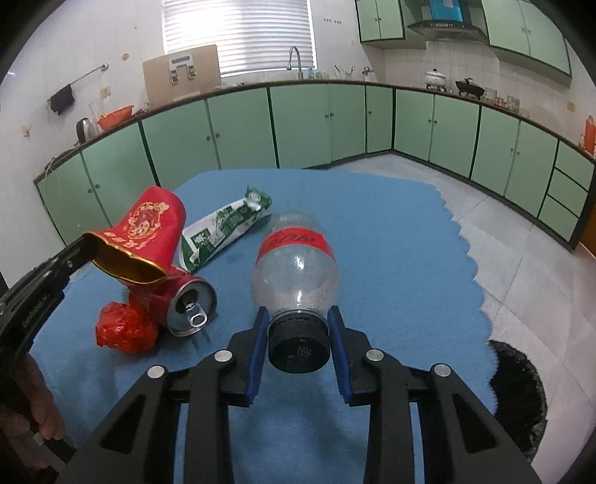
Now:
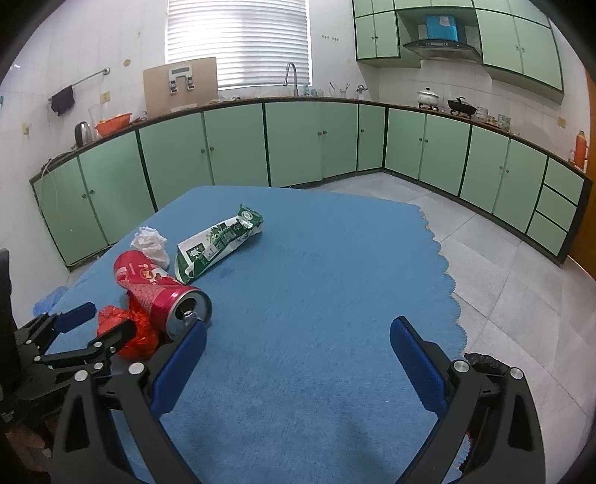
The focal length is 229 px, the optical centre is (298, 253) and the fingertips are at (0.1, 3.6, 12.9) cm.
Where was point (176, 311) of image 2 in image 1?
[177, 304]
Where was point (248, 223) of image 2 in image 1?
[256, 205]
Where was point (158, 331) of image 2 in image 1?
[157, 325]
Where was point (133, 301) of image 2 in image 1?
[132, 295]
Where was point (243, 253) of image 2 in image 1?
[251, 237]
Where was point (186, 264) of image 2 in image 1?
[191, 251]
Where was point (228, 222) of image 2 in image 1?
[234, 205]
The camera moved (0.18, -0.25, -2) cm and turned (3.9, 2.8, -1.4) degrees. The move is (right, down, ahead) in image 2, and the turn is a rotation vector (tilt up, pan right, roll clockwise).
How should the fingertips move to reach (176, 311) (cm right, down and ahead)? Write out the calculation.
In image 1: (177, 304)
Lens distortion: too large to triangulate
Depth by eye ≈ 16.7 cm
Right of the camera ≈ -10.2 cm
Down from the camera ≈ 4.9 cm
Offset = (right, down, depth) - fingertips = (-10.2, 4.9, 16.7) - (0.1, 3.6, 12.9) = (-10.3, 1.3, 3.8) cm
Between the fingers? no
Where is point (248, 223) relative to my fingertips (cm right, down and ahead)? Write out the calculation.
In image 1: (256, 205)
Lens distortion: small
Corrected for the turn = (256, 205) rotated by (-3.9, -2.8, 1.4) degrees = (246, 220)
Disparity in y = 220 - 223 = -3 px, too small to triangulate
Depth by eye ≈ 30.3 cm
Right of the camera ≈ -6.8 cm
Down from the camera ≈ -4.1 cm
Offset = (right, down, depth) - fingertips = (-6.8, -4.1, 30.3) - (0.1, 3.6, 12.9) = (-6.9, -7.7, 17.4) cm
Between the fingers? no
